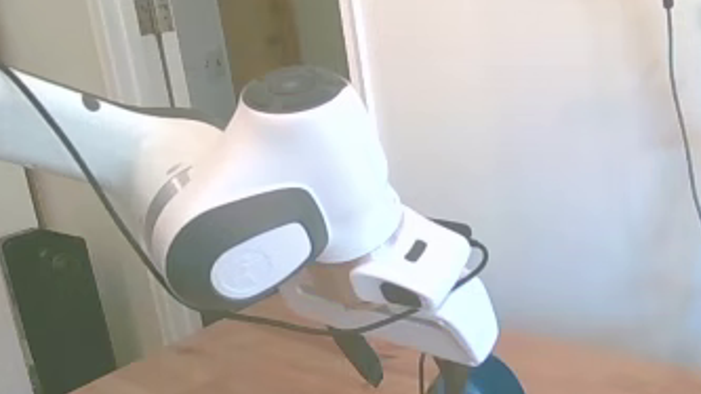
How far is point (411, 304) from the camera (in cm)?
60.6
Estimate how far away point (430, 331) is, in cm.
64.9
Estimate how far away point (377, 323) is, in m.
0.682
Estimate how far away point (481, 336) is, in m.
0.639
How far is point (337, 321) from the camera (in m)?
0.714
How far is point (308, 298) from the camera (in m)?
0.714
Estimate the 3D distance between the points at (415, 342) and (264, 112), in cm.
24.1
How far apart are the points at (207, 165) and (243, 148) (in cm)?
2.8
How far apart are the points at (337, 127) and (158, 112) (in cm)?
16.6
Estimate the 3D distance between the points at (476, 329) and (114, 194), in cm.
29.1
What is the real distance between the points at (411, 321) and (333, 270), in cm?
8.4
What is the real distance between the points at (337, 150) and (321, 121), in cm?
2.4
